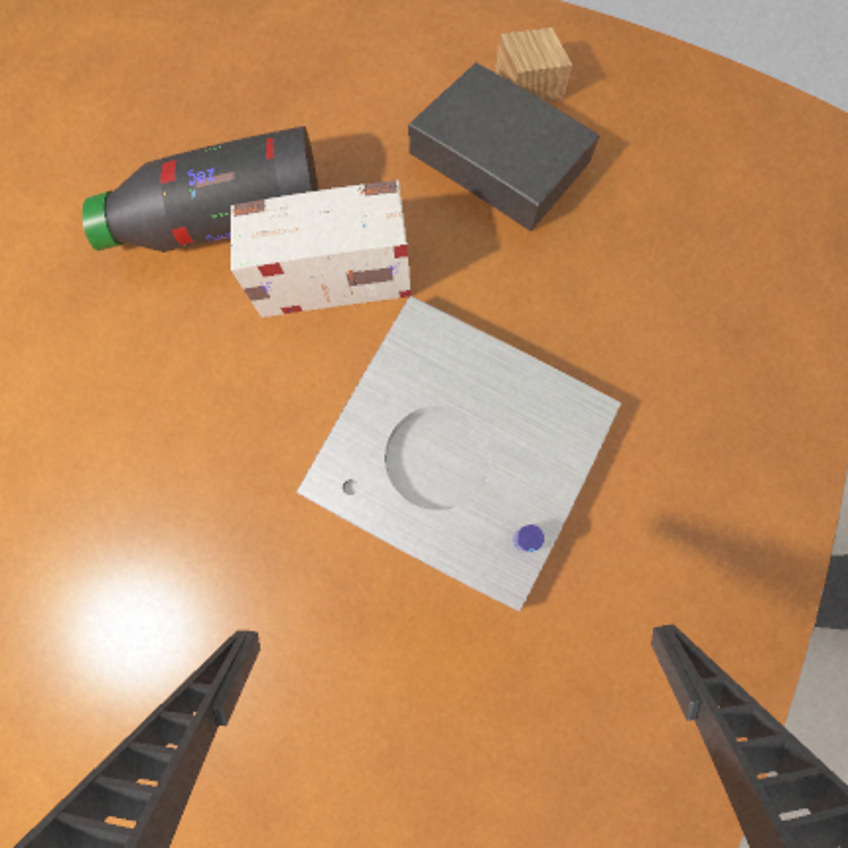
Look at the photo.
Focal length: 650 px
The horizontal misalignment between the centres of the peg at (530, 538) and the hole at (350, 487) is 0.08 m.
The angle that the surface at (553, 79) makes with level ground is 90°.
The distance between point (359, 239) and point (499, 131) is 0.11 m.
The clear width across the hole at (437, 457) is 0.05 m.
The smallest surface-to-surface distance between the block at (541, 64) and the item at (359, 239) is 0.11 m.
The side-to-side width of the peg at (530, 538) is 0.01 m.
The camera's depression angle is 77°.
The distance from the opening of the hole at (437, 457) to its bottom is 0.01 m.
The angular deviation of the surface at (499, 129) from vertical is 90°.
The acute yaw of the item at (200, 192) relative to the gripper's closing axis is 10°.
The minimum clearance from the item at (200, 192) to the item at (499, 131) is 0.05 m.
